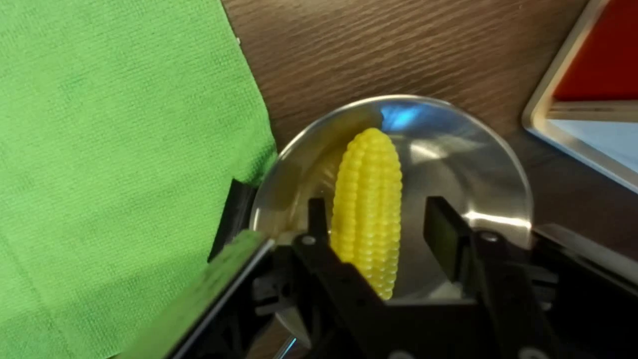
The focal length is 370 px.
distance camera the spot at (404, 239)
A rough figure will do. The estimated depth of the spot at (404, 239) from the camera is 20 cm.
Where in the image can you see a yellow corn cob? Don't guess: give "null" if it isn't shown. (368, 189)
